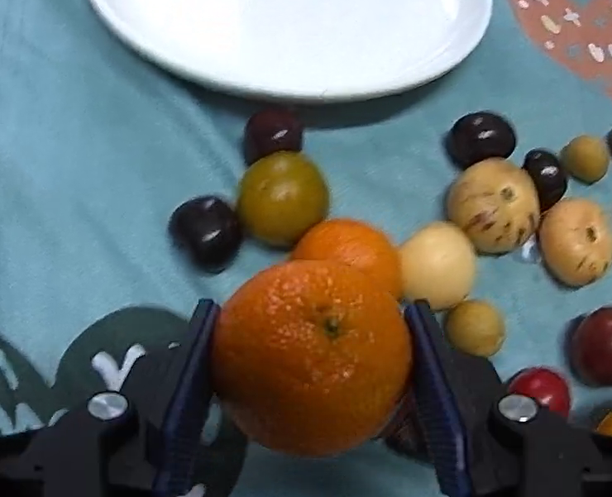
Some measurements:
Depth of the spot at pixel (261, 178) from the viewer?
Options: 13.2in | 7.8in | 22.2in | 4.7in
7.8in
What is the distance between the camera and the spot at pixel (347, 294)?
Options: 4.2in | 7.3in
4.2in
Which one is closer to the lens, the spot at pixel (580, 203) or the spot at pixel (115, 289), in this image?
Options: the spot at pixel (580, 203) | the spot at pixel (115, 289)
the spot at pixel (115, 289)
I'd like to know the distance between the spot at pixel (580, 203) and the spot at pixel (579, 113).
Options: 3.9in | 0.9in | 1.8in | 8.3in
3.9in
The spot at pixel (321, 183) or the spot at pixel (399, 148), which one's closer?
Options: the spot at pixel (321, 183) | the spot at pixel (399, 148)
the spot at pixel (321, 183)
